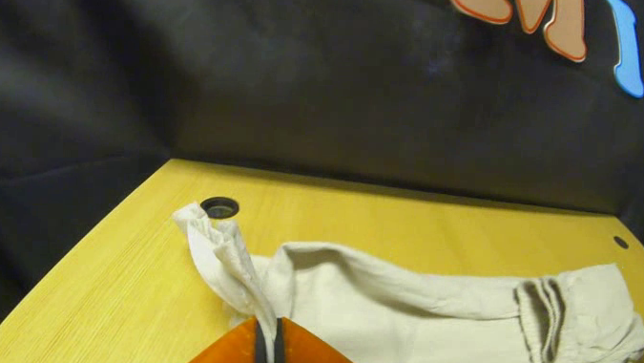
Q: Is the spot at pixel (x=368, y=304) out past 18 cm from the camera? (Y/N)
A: Y
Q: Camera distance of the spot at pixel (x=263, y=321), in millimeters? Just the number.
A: 127
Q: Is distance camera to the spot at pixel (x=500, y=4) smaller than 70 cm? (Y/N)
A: Y
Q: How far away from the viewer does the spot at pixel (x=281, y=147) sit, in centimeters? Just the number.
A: 51.0
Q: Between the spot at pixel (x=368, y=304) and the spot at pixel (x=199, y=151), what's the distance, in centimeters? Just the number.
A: 40.9
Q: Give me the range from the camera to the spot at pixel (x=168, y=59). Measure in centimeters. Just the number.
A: 38.9
